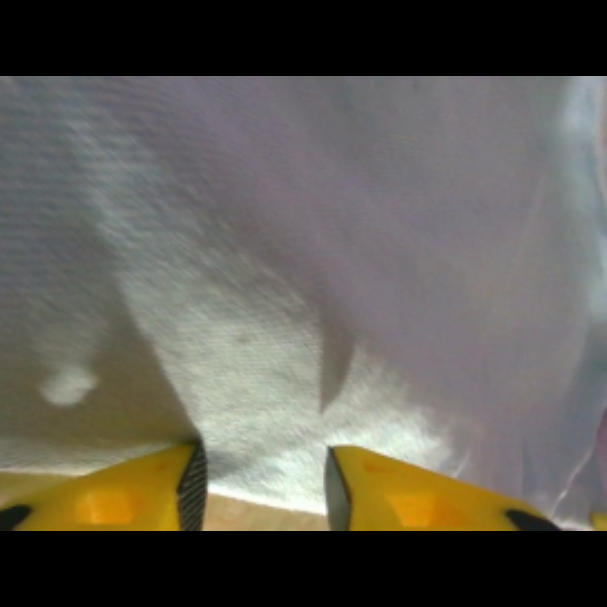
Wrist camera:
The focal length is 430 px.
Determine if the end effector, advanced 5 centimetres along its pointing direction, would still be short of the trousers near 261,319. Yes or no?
No

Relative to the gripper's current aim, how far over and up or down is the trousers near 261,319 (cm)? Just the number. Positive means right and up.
(-0.1, +1.6)

